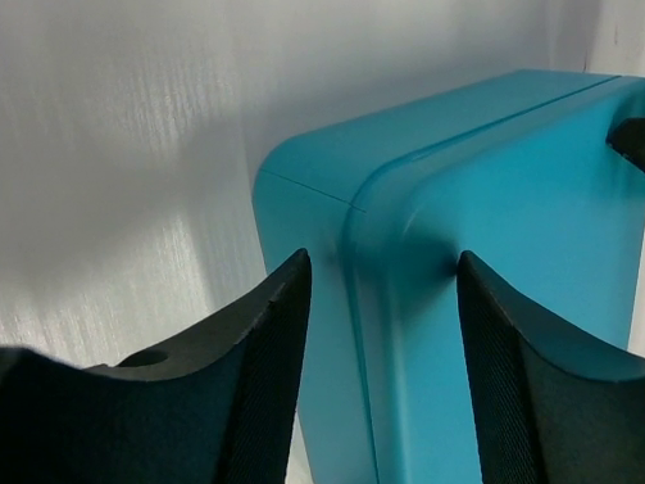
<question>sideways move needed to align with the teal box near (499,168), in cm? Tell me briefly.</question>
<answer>Roughly 3.6 centimetres right.</answer>
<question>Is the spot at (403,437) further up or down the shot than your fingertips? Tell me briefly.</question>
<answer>In the shot, the spot at (403,437) appears further down.</answer>
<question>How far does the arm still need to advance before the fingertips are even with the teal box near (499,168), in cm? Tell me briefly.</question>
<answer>Something like 2.7 centimetres.</answer>
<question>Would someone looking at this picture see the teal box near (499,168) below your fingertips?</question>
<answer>No.</answer>
